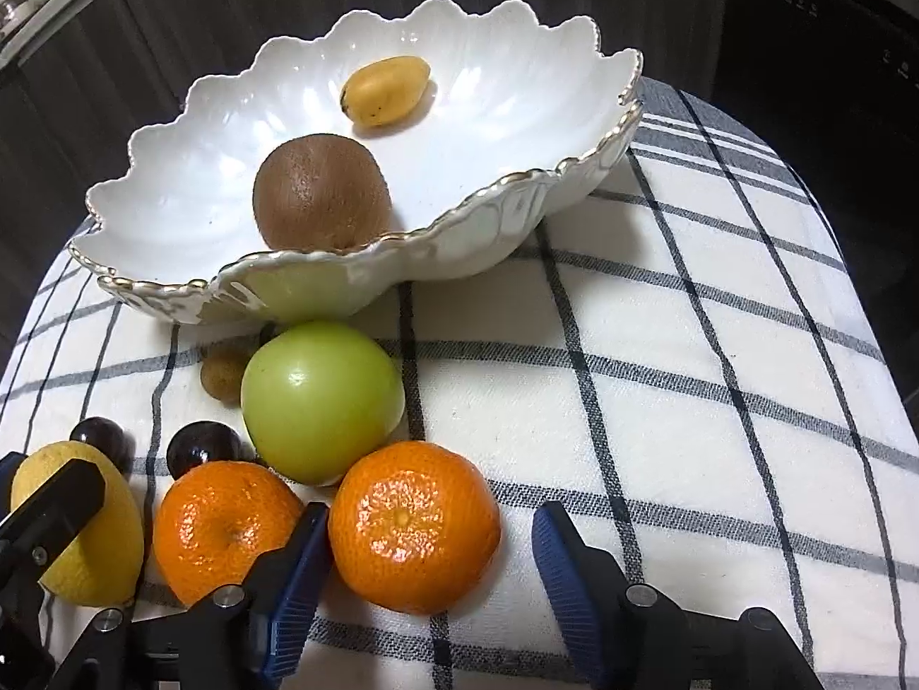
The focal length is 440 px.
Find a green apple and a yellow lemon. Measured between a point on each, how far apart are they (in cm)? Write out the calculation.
Green apple: at (322, 402), depth: about 11.0 cm
Yellow lemon: at (95, 532), depth: about 10.7 cm
Difference in the image plane: about 9.5 cm
Depth difference = 11.0 - 10.7 = 0.3 cm
Straight-line distance = sqrt(difference in the image plane^2 + depth difference^2) = sqrt(9.5^2 + 0.3^2) = 9.5 cm
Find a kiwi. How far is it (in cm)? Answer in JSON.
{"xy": [321, 191], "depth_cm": 13.9}
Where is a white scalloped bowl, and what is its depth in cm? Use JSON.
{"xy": [201, 192], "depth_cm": 22.1}
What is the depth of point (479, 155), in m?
0.205
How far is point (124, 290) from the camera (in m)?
0.107
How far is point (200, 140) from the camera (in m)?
0.222
